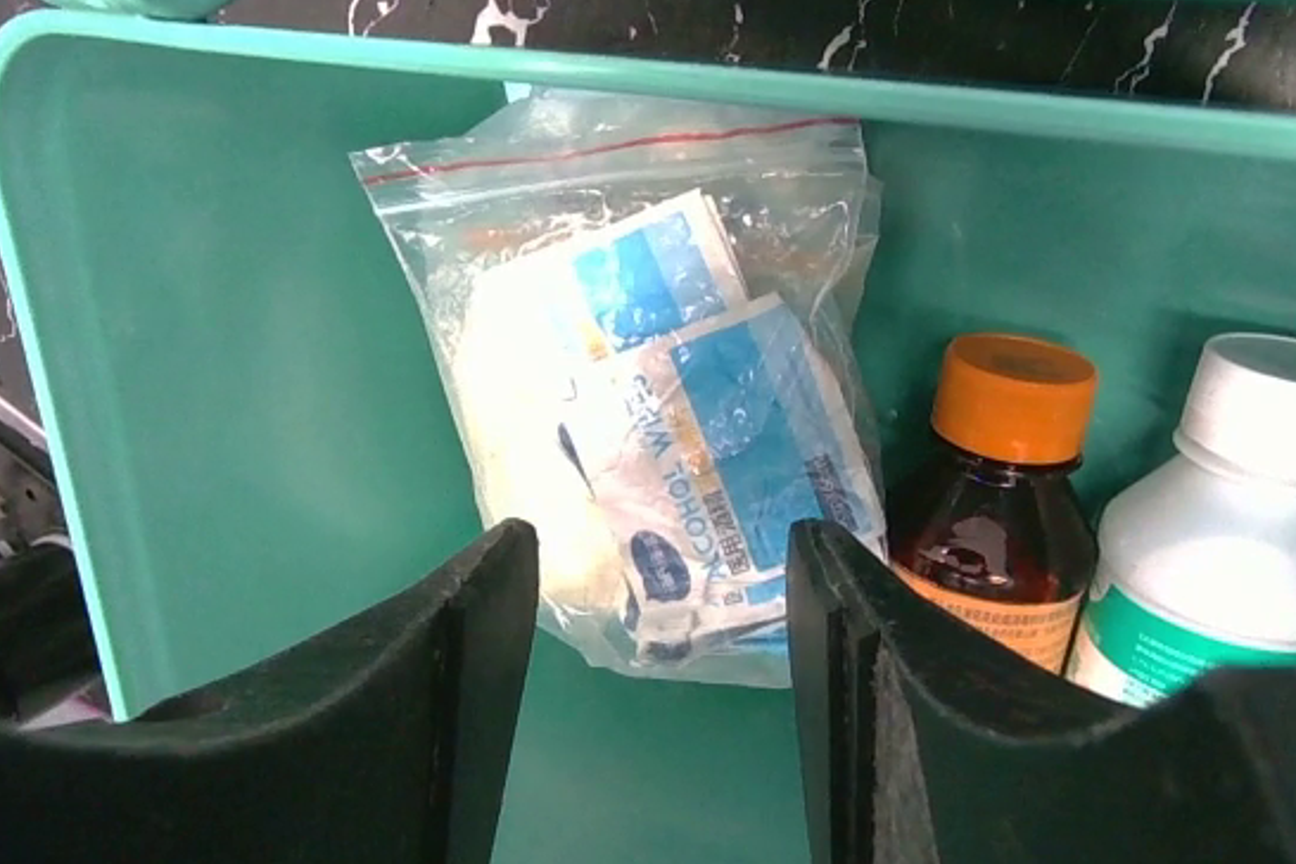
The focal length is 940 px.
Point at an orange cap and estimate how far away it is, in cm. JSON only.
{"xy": [1014, 402], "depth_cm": 16.7}
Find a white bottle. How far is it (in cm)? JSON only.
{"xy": [1244, 542], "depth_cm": 15.4}
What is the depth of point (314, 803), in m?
0.063
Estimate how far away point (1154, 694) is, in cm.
16.6
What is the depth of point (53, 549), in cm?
37.1
